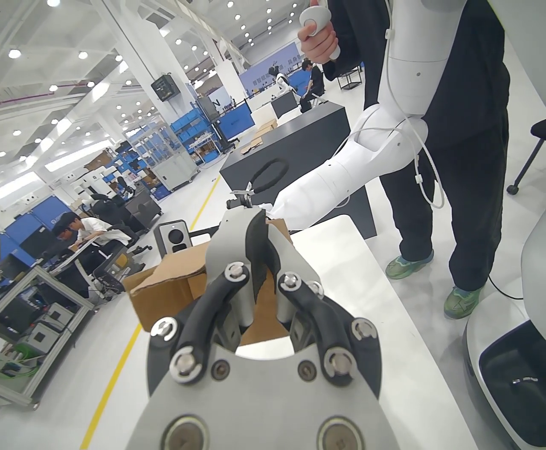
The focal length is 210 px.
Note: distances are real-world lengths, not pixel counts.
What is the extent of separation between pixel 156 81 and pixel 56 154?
145.34 inches

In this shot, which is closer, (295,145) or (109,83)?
(295,145)

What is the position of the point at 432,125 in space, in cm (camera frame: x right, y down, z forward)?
(42.2, -25.9, 49.1)

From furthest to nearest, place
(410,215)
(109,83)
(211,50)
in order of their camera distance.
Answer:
(211,50) → (109,83) → (410,215)

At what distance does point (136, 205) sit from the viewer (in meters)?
3.838

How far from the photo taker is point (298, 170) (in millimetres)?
1129

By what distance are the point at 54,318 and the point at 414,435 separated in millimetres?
3308

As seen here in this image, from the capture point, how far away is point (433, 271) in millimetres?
1090

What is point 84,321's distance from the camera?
2488mm

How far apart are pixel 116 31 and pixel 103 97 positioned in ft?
6.444

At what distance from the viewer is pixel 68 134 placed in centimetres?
531.9

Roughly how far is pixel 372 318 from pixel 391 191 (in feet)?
2.050

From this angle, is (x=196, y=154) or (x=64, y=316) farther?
(x=196, y=154)

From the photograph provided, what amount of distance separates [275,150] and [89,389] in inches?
94.61

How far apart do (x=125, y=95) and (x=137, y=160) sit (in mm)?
2128

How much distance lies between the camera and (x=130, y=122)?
18.992ft

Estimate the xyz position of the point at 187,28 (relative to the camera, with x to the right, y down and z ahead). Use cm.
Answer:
(-209.5, -528.3, 503.5)

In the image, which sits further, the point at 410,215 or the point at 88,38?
the point at 88,38

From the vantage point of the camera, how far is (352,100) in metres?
3.929

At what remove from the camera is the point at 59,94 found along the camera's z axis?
4570 mm

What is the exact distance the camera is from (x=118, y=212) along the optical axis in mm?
3427

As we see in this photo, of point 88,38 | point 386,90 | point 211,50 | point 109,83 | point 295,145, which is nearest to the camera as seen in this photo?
point 386,90

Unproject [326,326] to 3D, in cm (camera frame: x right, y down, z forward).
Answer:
(2.0, 3.3, 6.7)
